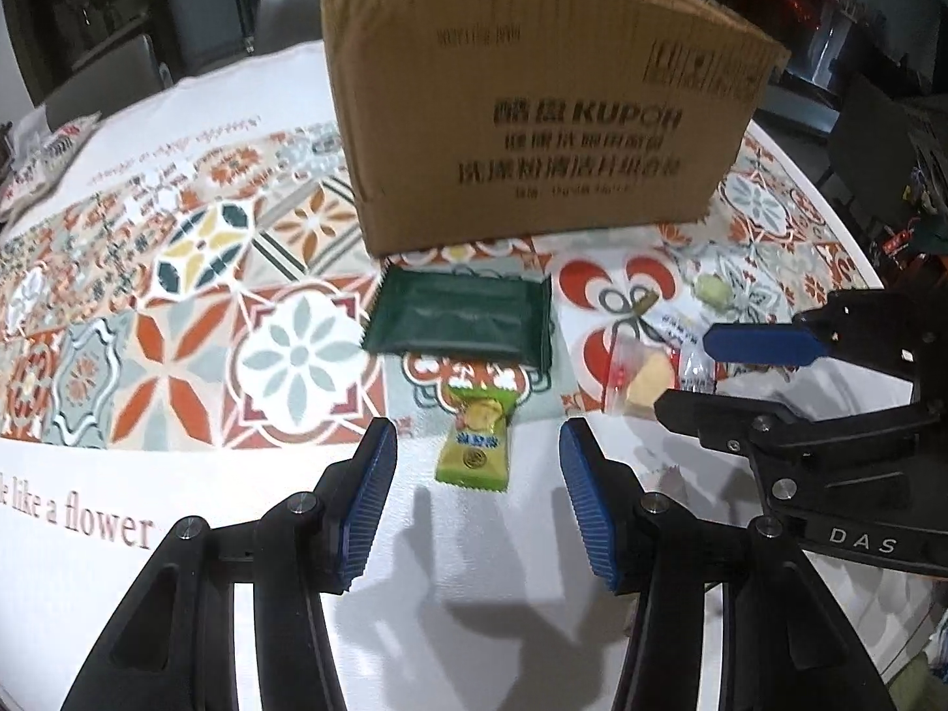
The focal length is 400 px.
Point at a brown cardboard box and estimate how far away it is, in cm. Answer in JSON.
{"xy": [509, 95], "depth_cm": 15.1}
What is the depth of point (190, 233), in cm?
24.0
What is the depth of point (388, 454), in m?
0.109
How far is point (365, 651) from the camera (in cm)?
12.1
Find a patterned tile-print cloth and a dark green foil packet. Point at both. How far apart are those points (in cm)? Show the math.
Patterned tile-print cloth: at (151, 316), depth ≈ 20.0 cm
Dark green foil packet: at (444, 316), depth ≈ 19.7 cm
Gap across the image ≈ 20.0 cm
Depth gap = 20.0 - 19.7 = 0.3 cm
Distance = √(gap across the image² + depth gap²) = √(20.0² + 0.3²) = 20.0 cm
